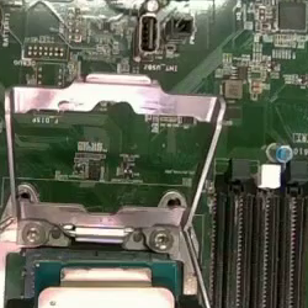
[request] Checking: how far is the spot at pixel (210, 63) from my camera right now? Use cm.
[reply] ~19.0 cm
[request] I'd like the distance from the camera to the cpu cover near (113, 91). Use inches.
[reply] ~5.2 in
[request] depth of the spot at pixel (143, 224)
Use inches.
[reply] ~7.1 in
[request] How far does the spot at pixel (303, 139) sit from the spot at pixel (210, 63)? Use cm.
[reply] ~4.6 cm
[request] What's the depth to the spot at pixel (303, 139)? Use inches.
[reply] ~7.8 in
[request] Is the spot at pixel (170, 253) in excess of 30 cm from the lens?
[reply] No
